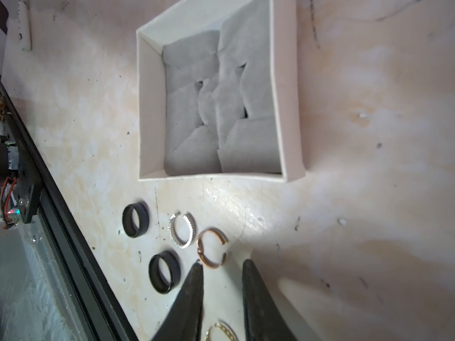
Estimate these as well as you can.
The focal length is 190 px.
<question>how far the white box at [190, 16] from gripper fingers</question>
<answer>The gap from the gripper tips to the white box at [190, 16] is around 115 mm.</answer>
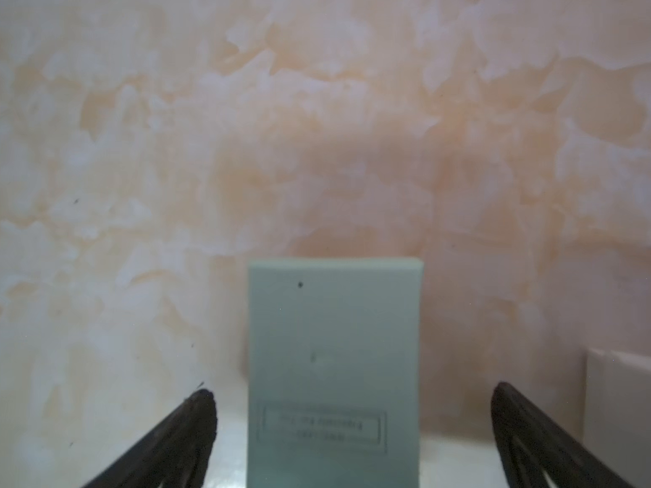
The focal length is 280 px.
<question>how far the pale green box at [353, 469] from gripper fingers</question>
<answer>The gap from the gripper tips to the pale green box at [353, 469] is around 21 mm.</answer>
